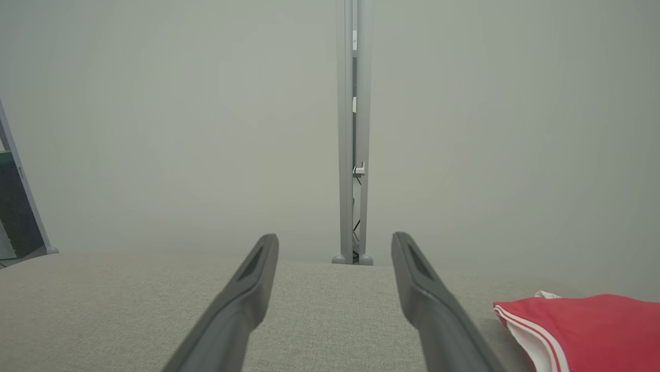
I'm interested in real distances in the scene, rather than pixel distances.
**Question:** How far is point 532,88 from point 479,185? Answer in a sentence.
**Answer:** They're about 0.230 metres apart.

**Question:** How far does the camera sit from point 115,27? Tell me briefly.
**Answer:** 0.681 metres.

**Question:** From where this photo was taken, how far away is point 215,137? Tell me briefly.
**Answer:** Maybe 0.725 metres.

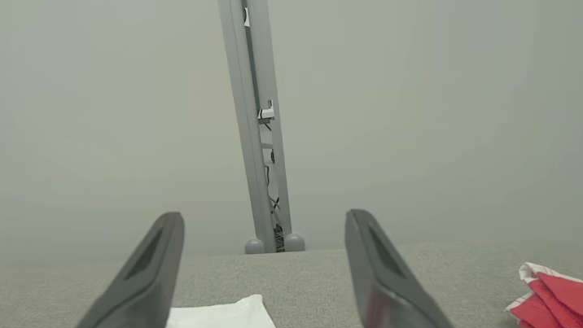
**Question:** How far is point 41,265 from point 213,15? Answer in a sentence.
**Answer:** They're about 0.582 metres apart.

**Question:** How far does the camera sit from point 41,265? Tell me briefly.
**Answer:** 0.746 metres.

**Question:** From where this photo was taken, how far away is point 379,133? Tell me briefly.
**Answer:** Maybe 0.695 metres.

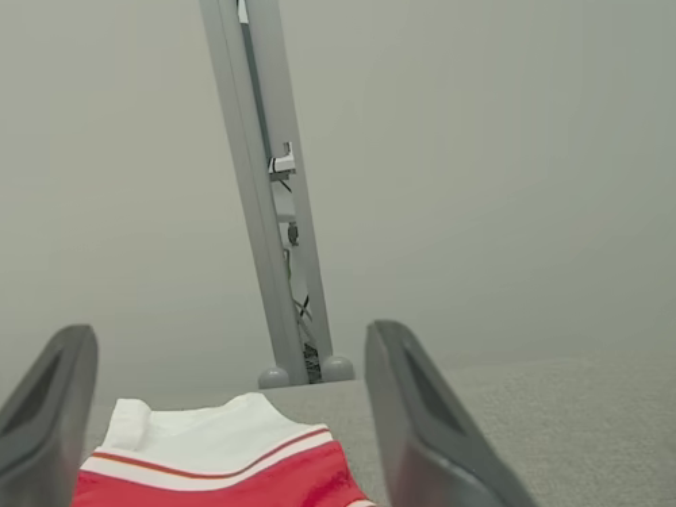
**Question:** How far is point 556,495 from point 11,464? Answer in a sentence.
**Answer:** They're about 0.315 metres apart.

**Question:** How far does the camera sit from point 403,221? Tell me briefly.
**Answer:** 0.737 metres.

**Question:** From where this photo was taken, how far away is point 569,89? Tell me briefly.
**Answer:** Maybe 0.697 metres.

